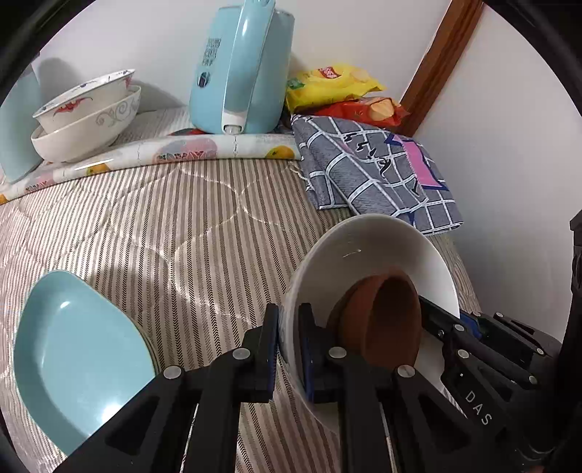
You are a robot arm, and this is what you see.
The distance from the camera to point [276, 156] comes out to 27.8 cm.
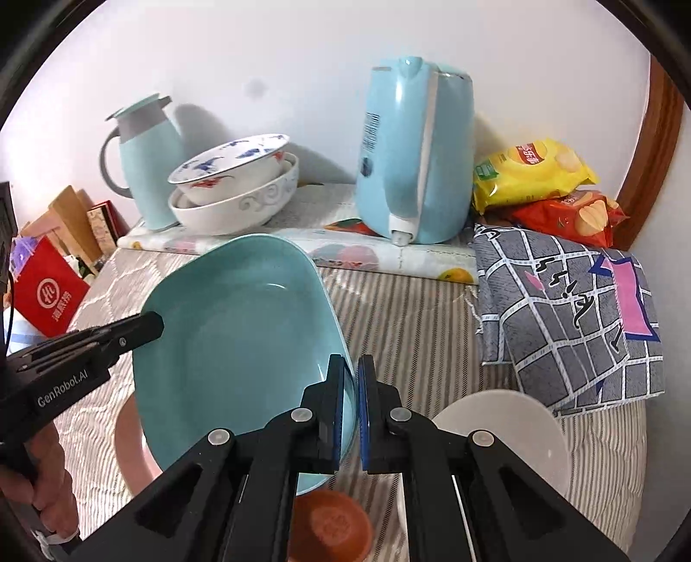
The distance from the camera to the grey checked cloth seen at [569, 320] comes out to 19.0 cm.
